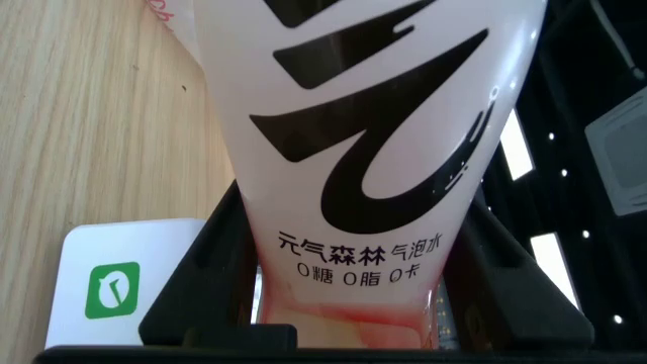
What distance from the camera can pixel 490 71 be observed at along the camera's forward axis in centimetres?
5.3

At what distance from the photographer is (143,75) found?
204 mm

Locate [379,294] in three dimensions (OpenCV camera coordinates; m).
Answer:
(0.015, 0.028, 0.082)

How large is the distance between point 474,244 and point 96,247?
0.426ft

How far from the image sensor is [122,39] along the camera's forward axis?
0.617 ft

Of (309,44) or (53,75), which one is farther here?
(53,75)

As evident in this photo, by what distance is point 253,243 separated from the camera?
0.094 m

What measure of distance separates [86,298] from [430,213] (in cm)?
12.1

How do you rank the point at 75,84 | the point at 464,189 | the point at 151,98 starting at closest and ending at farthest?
the point at 464,189 → the point at 75,84 → the point at 151,98

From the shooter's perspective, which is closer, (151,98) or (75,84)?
(75,84)

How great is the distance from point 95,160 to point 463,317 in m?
0.167

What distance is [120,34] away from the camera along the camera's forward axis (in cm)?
18.7

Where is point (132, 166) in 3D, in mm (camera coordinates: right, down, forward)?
(-105, -10, 182)

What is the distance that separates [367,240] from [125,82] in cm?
18.1

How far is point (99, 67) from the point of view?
0.545ft

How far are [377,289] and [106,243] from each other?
0.342 ft

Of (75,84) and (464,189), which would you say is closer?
(464,189)

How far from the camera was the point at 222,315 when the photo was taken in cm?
6.8

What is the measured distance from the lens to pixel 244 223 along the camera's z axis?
0.091m

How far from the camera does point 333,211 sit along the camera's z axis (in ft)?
0.221

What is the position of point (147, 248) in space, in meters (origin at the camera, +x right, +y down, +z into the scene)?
(-0.066, 0.024, 0.124)

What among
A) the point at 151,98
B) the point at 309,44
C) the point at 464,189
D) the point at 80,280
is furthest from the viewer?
the point at 151,98

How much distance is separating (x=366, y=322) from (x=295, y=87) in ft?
0.215
